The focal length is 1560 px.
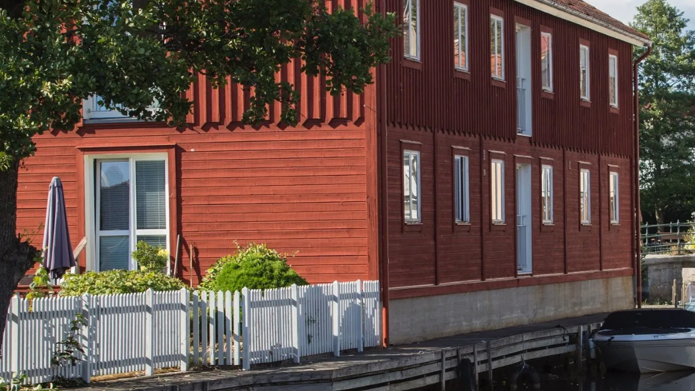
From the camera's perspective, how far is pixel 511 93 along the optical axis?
1257 inches

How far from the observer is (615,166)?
127 feet

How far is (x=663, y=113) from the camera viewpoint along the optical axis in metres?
69.6

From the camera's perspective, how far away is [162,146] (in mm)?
26958

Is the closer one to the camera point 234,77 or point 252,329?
point 234,77

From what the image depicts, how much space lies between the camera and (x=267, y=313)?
21.8 metres

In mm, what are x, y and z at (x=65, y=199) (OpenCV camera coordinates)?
(-4851, 69, 27025)

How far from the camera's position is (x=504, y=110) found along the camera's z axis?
31539mm

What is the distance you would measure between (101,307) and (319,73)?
156 inches

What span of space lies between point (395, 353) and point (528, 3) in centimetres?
1106

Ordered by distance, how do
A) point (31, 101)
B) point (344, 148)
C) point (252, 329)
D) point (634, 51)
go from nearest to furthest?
point (31, 101)
point (252, 329)
point (344, 148)
point (634, 51)

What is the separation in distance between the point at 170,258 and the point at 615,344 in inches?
358

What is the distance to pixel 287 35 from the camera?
57.7 feet

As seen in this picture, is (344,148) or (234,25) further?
(344,148)

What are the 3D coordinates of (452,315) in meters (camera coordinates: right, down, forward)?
(1.93, 2.21, 28.74)

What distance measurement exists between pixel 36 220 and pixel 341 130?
580 cm

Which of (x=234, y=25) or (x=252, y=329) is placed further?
(x=252, y=329)

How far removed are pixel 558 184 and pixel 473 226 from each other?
5.47m

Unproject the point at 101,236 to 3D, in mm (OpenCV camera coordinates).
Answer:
(-4268, 709, 27315)

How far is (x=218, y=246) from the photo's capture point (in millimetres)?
26545

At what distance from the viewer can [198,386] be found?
19.0m

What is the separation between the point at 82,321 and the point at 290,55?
4.29 metres

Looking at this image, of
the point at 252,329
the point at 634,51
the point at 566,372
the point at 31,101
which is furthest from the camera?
the point at 634,51
